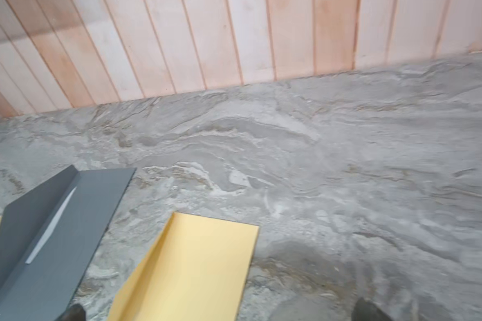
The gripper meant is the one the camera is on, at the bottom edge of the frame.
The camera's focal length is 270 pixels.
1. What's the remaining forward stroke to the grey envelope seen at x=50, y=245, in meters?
0.221 m along the approach axis.
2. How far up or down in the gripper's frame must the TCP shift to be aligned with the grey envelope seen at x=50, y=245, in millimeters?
Move the gripper 169 mm down.
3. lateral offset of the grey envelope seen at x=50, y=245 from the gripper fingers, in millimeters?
Something like 236 mm left.
